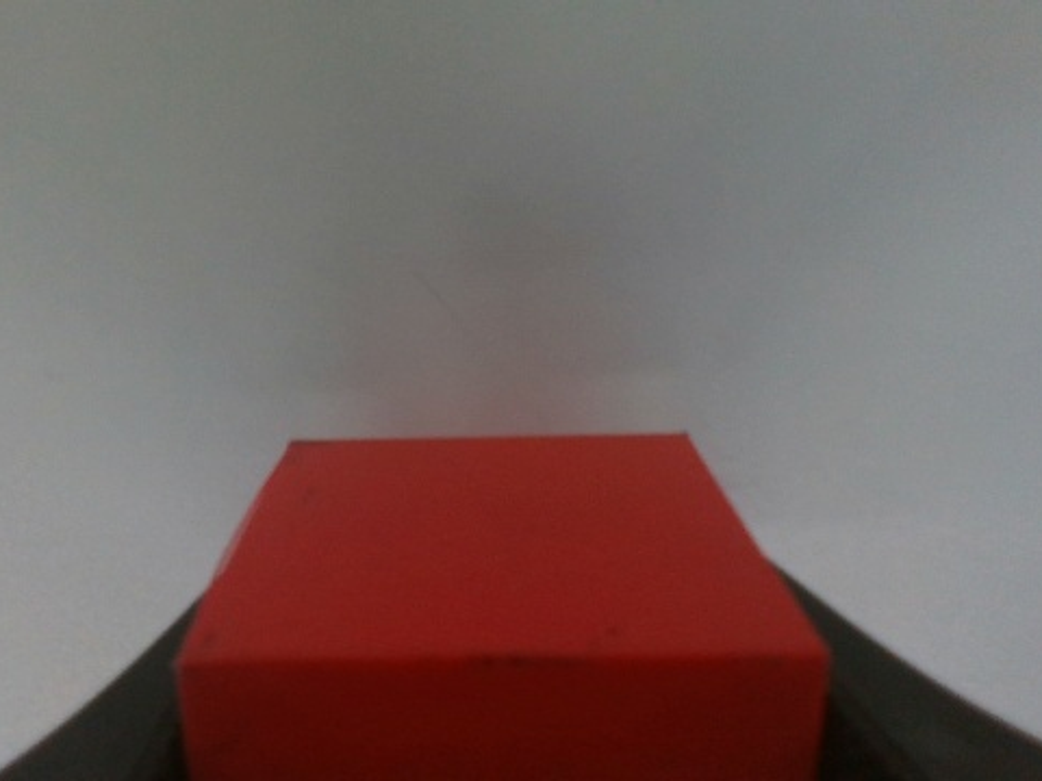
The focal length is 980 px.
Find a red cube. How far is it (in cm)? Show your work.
Location: (500, 612)
Edge pixels: (200, 607), (802, 607)
Size in the image = 802 - 200 = 602 px
Real size ≈ 5.6 cm
Depth = focal length * real size / size in the image = 980 * 5.6 / 602 = 9.1 cm
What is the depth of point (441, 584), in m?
0.09
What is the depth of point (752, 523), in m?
0.15
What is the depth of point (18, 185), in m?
0.14
